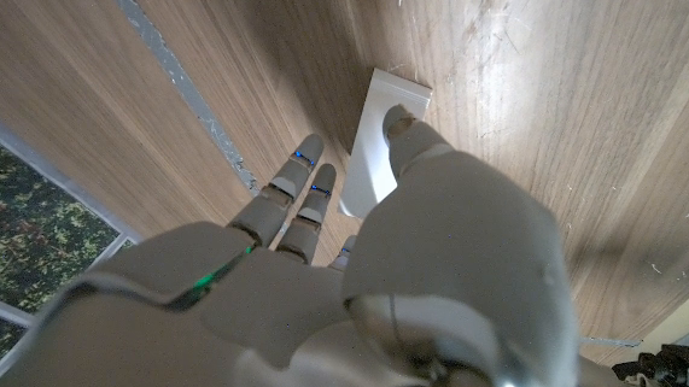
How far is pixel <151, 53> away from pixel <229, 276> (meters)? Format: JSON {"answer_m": 0.234}
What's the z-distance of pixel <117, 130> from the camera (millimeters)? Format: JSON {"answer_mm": 291}
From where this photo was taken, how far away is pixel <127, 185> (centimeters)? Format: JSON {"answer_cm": 35.4}
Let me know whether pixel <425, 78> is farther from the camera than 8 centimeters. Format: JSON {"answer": true}
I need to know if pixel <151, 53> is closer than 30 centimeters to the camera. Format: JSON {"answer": true}
